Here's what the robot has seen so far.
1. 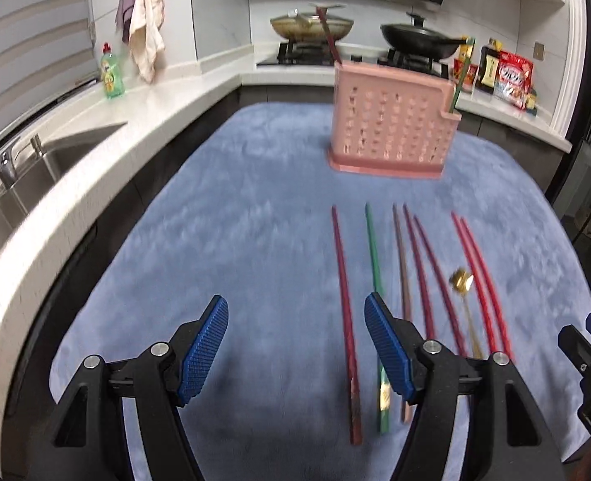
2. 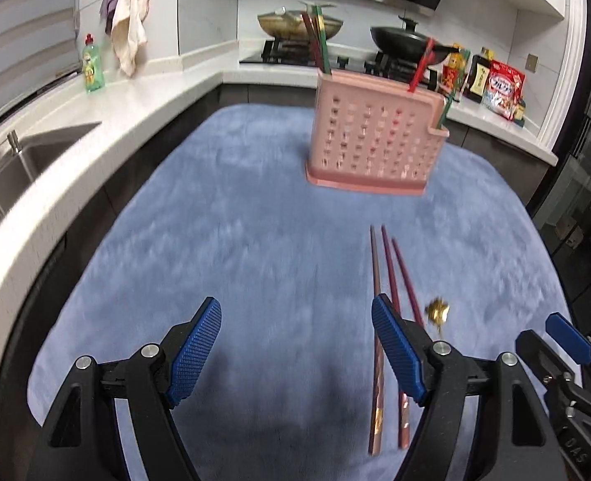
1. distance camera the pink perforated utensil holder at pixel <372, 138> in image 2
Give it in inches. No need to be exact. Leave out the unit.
11
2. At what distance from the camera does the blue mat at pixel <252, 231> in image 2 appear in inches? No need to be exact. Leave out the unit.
11
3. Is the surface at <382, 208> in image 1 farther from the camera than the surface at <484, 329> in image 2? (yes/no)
yes
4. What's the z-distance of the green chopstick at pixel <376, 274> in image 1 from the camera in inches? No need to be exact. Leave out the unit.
9
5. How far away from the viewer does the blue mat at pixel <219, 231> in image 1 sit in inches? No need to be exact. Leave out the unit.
11
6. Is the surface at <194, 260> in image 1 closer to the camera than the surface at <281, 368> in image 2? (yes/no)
no
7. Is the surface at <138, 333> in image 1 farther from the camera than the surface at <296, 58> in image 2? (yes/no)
no
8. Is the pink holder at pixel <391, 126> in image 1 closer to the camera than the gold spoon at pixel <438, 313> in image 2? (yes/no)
no
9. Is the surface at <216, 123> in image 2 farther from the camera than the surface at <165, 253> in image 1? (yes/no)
yes
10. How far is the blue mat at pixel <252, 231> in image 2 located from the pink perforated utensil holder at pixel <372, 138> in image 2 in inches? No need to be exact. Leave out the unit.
7
